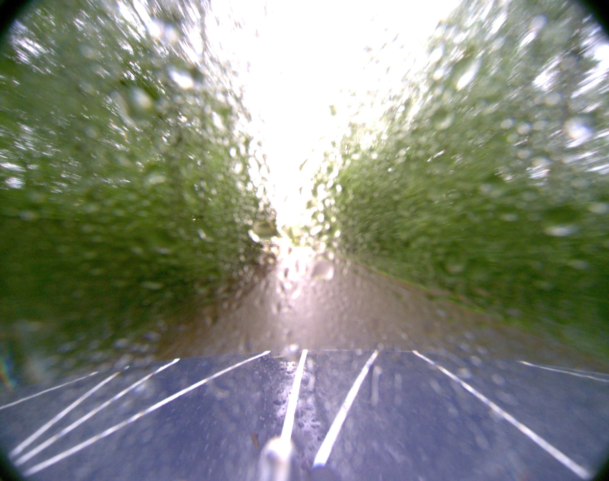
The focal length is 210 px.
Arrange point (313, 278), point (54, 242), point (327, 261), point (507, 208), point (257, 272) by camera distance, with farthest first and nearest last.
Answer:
point (327, 261), point (257, 272), point (313, 278), point (507, 208), point (54, 242)

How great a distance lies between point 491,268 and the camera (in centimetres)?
438

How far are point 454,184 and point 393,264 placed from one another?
413 centimetres

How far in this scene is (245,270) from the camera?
11505 millimetres

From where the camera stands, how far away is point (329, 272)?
10091 millimetres

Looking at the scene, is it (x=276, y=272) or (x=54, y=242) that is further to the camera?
(x=276, y=272)

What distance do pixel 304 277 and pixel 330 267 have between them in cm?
292

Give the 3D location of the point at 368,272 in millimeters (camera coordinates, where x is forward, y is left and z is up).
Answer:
(10503, -3069, -1469)

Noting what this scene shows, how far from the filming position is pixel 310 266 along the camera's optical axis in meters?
12.4

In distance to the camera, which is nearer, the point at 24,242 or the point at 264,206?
the point at 24,242

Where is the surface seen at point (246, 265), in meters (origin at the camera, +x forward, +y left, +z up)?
(13.00, 3.61, -1.36)

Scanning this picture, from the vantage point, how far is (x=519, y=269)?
4.09m

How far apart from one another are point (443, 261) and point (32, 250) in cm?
996

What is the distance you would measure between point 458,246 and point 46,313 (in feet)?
30.7

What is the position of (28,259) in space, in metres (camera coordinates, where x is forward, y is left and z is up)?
(3.47, 4.50, -0.26)

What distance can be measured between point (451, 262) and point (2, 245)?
9.31 meters

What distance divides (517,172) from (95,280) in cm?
1208

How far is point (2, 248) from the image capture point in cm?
317

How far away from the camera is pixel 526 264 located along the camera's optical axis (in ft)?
13.2

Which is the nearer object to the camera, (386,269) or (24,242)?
(24,242)

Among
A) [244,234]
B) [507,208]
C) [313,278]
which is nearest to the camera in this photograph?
[507,208]

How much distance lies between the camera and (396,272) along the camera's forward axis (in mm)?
9404

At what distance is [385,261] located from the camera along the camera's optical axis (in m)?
12.3
